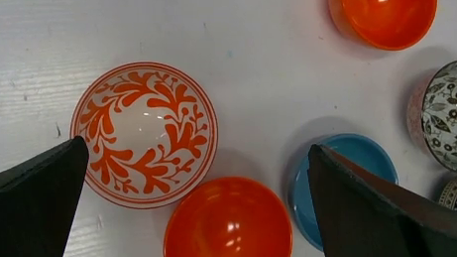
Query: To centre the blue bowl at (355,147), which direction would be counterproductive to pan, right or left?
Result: Left.
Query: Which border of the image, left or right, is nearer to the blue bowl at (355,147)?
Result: Right.
